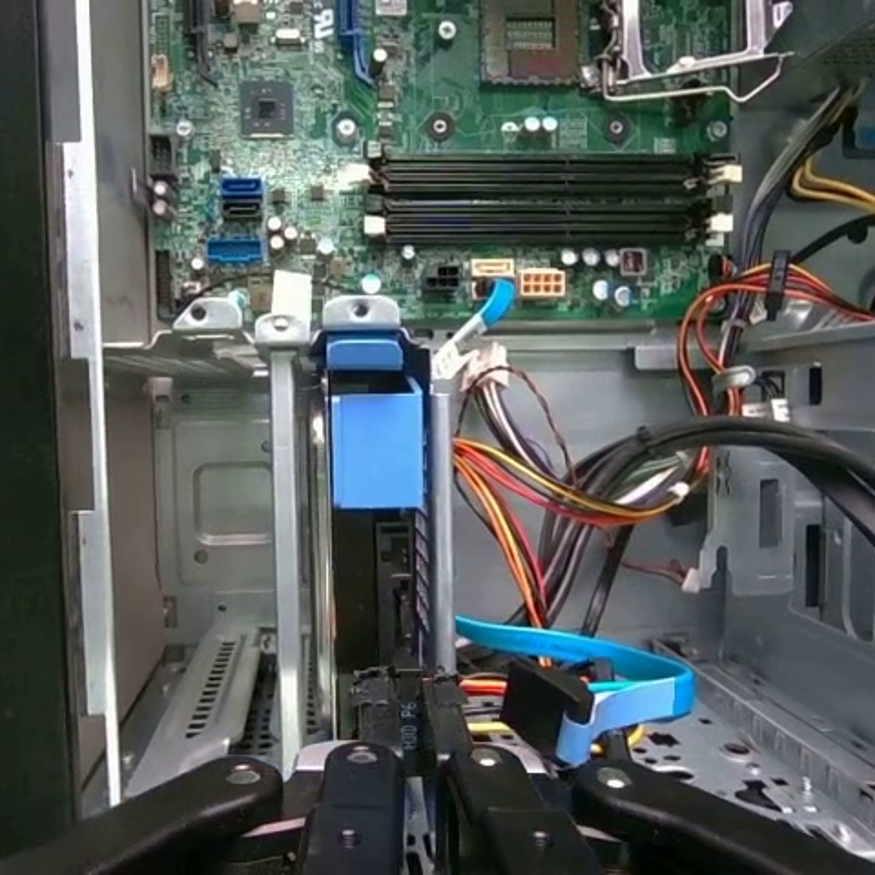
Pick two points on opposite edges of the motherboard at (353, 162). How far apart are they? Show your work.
True size ≈ 22.9 cm
Opposite edges: (150, 162), (717, 162)
Size in pixels = 717 - 150 = 567 px
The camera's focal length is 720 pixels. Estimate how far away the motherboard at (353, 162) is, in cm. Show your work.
Distance from the camera = focal length · true size / size in pixels = 720 · 22.9 / 567 = 29.1 cm
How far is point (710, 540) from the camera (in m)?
0.269
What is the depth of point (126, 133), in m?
0.267
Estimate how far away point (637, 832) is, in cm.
10.0
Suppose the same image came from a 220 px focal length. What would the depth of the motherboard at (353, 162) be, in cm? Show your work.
Distance from the camera = focal length · true size / size in pixels = 220 · 22.9 / 567 = 8.9 cm
